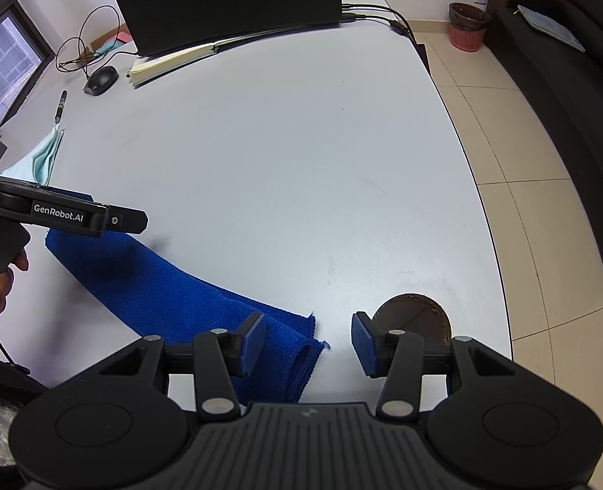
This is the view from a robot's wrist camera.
At what distance from the camera does the point at 190,38 appear (cm)? Round it. Format: JSON
=> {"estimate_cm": 35}
How far does the point at 146,306 sit from the point at 305,192 (cm)? Round it. Format: JSON
=> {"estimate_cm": 17}
How far into the scene is the point at 305,192, counting from the camera (cm)? Round it. Format: JSON
=> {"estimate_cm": 26}
Estimate, in the real 3D scene, the distance from the point at 190,38 to the point at 220,192. Give it in cm. Round it. Format: JSON
=> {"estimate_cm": 29}
What depth does the camera see the point at 311,168 at (cm)? Round it. Format: JSON
=> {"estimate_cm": 26}
Work out how much farther the point at 127,38 lies from the camera than the point at 220,192 does. Give it in cm. Round it. Format: JSON
=> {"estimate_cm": 99}
